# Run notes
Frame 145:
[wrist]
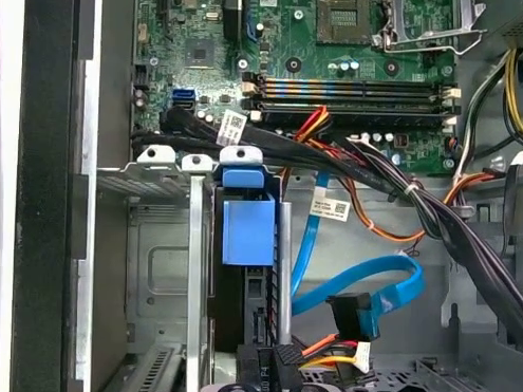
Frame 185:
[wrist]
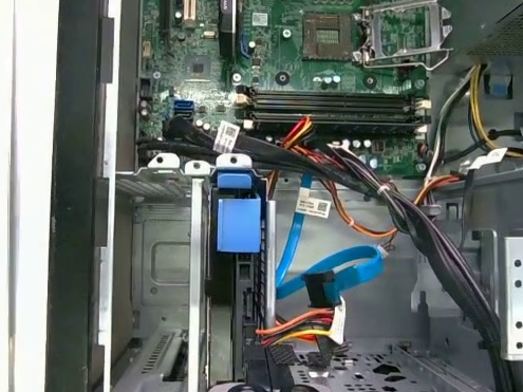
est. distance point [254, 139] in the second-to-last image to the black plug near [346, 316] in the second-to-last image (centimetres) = 11.1
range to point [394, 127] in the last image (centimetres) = 33.7
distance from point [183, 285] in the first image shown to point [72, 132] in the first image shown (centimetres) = 18.9
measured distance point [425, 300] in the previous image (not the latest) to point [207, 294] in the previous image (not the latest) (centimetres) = 22.3
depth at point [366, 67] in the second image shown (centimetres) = 35.9
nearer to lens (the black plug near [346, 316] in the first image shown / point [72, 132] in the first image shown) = point [72, 132] in the first image shown
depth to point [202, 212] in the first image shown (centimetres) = 17.2
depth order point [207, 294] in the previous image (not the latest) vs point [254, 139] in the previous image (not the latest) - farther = point [254, 139] in the previous image (not the latest)
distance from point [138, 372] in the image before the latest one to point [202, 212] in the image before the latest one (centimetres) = 14.5
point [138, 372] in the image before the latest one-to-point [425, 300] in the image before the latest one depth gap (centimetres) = 7.5
